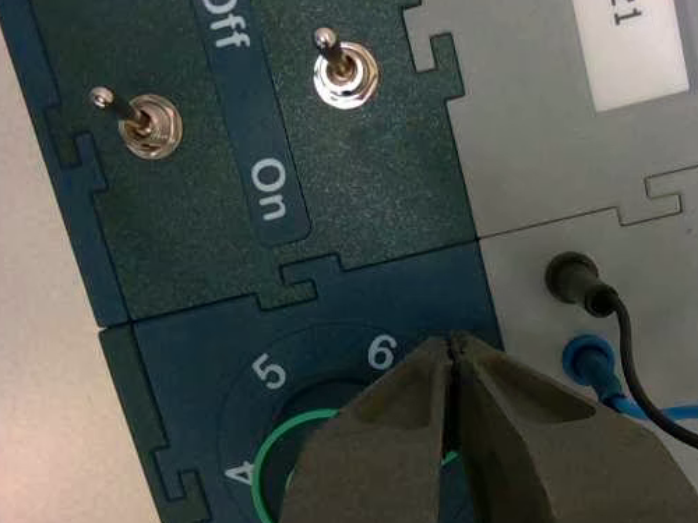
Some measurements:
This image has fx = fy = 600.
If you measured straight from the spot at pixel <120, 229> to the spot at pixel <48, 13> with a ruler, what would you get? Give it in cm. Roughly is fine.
It's about 6 centimetres.
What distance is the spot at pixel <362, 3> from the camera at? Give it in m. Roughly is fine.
The depth is 0.15 metres.
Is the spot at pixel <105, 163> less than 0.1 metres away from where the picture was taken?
No
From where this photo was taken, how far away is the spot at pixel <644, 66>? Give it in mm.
Its depth is about 142 millimetres.
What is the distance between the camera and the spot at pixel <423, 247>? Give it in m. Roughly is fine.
The camera is 0.16 metres from the spot at pixel <423, 247>.
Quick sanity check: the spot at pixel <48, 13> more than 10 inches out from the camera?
No
